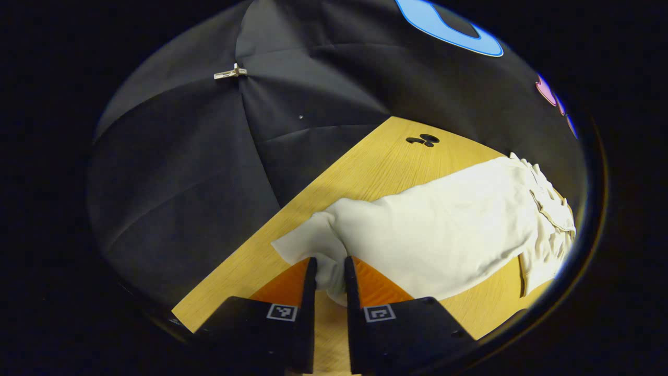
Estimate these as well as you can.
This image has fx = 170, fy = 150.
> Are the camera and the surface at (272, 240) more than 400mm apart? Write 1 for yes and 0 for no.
0
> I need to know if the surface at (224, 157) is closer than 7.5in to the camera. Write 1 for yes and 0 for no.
0
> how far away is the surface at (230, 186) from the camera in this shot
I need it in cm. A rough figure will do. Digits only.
43
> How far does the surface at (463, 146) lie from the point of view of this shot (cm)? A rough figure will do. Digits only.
35
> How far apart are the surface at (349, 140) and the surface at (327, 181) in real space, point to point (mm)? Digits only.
312
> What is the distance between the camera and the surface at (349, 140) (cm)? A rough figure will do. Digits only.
51
